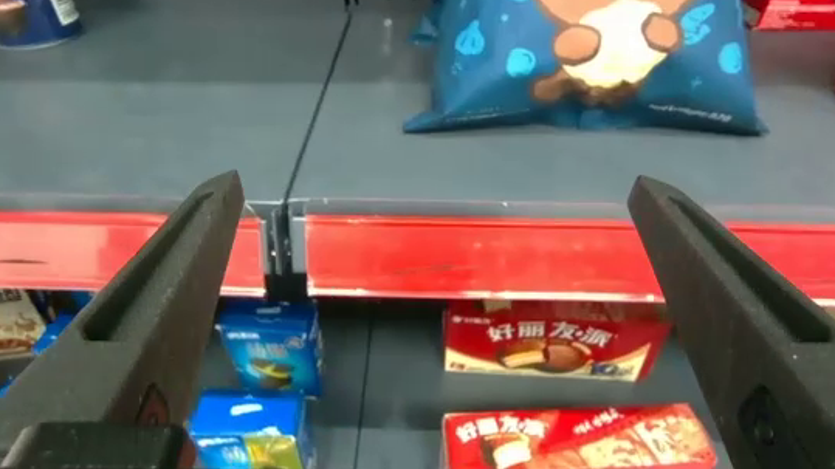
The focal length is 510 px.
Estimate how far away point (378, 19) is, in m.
0.452
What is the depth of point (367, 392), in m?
0.630
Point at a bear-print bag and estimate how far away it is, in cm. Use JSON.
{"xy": [594, 41], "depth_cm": 26.5}
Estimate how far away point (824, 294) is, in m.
0.252
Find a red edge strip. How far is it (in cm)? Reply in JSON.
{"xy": [377, 257], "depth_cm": 25.5}
